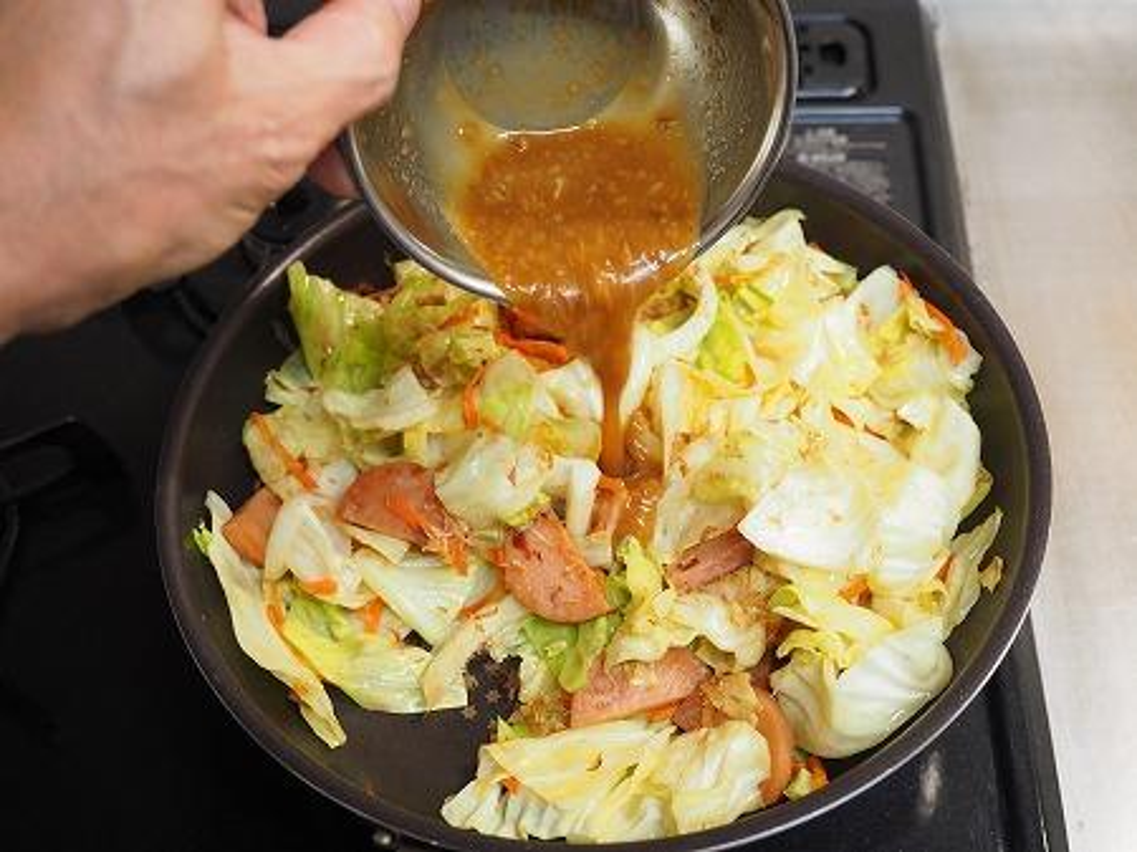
How long is the sliced sausage at pixel (637, 688) from one end to the other? A rough figure will do. Tell me briefly.
Answer:
4cm end to end.
How far should the jaws open to grab the brown sauce at pixel (587, 236)? A rough figure will do. Tell me briefly.
Answer:
7cm
Report the longest visible dimension of the stir-fried cabbage at pixel (625, 567). A rough figure will do. Tell me briefly.
Answer:
Roughly 24cm at its longest.
